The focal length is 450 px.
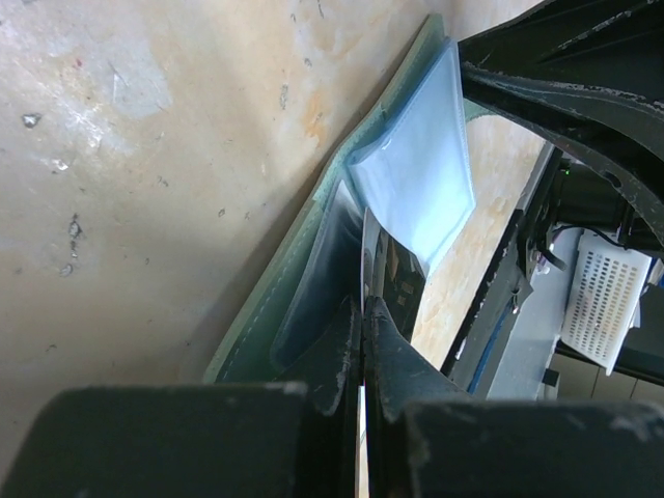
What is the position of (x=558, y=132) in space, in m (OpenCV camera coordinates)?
(0.090, -0.046, 0.171)

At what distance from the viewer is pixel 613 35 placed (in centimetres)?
15.1

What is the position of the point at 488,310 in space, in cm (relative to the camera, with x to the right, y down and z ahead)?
(12.5, 4.9, 34.9)

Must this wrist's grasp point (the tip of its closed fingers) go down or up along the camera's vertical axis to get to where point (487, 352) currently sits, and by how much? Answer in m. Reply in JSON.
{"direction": "down", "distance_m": 0.067}

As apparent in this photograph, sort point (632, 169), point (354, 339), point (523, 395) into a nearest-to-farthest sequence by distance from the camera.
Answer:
point (354, 339) → point (632, 169) → point (523, 395)

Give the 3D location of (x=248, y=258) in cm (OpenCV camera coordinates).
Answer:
(-2.2, 0.3, 12.1)

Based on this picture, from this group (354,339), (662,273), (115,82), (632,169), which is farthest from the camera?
(662,273)

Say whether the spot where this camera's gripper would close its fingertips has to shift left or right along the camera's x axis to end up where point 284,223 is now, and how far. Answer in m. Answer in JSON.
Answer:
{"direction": "left", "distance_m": 0.024}

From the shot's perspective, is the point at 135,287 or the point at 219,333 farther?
the point at 219,333

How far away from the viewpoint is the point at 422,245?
202mm

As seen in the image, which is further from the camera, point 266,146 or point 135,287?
point 266,146

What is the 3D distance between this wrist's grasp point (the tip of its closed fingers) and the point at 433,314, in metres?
0.115

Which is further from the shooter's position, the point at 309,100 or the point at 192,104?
the point at 309,100

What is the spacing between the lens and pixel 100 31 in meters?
0.079

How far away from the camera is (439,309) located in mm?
260

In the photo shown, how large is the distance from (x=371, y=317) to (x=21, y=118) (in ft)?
0.285

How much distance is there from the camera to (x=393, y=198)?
167 mm

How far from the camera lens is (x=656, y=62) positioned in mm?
143

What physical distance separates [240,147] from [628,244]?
0.393 meters

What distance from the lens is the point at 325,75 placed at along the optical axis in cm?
12.9

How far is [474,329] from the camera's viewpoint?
33.1cm

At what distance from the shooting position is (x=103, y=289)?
90mm

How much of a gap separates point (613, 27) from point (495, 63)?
4.1 cm

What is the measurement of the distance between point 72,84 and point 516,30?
16.0 cm

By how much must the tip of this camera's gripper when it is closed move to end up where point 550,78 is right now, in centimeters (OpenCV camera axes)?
(6.9, -8.1, 0.8)
